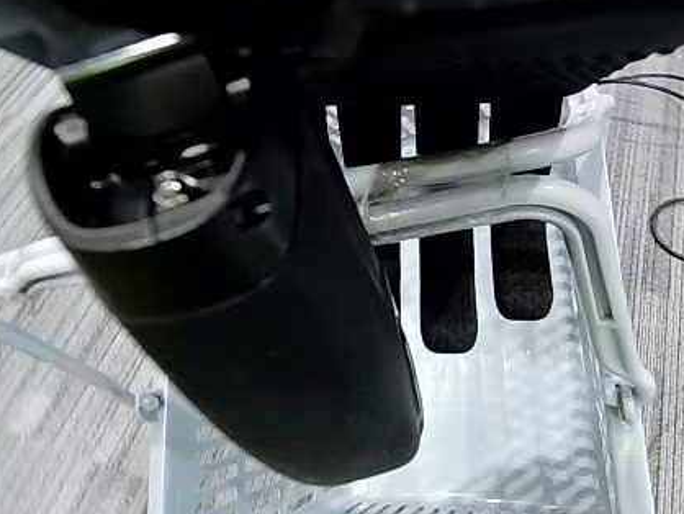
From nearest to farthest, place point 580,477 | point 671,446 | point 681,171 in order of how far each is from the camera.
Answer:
point 580,477
point 671,446
point 681,171

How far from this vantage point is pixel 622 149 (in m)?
0.77

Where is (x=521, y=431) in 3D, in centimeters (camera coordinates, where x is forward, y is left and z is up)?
(43.1, -16.2, -15.8)

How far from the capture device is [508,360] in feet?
1.52

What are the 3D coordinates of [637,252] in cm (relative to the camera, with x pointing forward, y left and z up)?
(67.1, -43.0, 0.6)

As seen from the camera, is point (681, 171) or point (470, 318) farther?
point (681, 171)

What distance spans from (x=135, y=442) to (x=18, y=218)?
51.1 centimetres

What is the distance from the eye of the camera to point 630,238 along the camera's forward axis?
68.4cm

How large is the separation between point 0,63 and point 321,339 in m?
1.50

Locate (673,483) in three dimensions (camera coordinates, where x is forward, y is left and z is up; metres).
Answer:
(0.523, -0.379, -0.261)

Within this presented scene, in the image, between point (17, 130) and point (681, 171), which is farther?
point (17, 130)

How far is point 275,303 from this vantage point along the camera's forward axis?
6.6 centimetres

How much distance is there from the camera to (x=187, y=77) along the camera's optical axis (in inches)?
2.42

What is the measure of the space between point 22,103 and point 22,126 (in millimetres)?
80

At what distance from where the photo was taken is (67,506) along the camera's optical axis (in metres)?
0.66

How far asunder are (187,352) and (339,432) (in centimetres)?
3.4

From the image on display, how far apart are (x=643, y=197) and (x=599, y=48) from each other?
2.600 ft

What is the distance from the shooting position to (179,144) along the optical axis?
0.07 meters

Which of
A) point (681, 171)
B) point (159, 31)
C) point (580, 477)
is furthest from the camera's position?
point (681, 171)

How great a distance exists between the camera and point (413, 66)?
0.200 feet

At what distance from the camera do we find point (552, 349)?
45.3 cm

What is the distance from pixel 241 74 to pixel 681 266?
0.77 m

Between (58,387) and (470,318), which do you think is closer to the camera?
(470,318)
